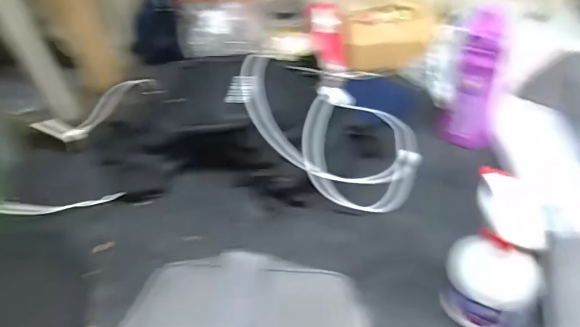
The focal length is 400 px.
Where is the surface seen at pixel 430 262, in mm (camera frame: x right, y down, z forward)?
(200, 140, 576)

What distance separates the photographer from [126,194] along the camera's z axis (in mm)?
715

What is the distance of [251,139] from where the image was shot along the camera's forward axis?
0.651 m

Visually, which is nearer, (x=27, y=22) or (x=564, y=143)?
(x=564, y=143)

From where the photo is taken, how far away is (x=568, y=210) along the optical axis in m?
0.582

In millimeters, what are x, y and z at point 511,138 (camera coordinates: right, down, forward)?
(369, -42, 675)

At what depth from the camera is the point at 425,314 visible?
1.667 ft

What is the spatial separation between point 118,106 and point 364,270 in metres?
0.701

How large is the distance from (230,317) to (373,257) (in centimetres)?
22.8

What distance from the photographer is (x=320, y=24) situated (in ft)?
3.161

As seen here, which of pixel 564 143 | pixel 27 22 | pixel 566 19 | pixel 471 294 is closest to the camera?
pixel 471 294

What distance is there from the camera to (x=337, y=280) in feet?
1.632

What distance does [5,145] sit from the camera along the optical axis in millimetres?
1140

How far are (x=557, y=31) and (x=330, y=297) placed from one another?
79.2 cm

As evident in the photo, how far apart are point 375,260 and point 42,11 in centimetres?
113.7

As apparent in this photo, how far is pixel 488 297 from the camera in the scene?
0.445 meters

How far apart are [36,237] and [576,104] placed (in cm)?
88.3

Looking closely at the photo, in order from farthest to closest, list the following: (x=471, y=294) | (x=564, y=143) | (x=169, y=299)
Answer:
1. (x=564, y=143)
2. (x=169, y=299)
3. (x=471, y=294)

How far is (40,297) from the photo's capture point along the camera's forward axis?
60.9 cm

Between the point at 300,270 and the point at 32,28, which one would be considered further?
the point at 32,28

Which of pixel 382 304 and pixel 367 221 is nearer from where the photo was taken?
pixel 382 304

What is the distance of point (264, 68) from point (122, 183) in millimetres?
325

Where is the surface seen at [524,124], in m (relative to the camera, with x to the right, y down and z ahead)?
(0.390, -0.066, 0.673)
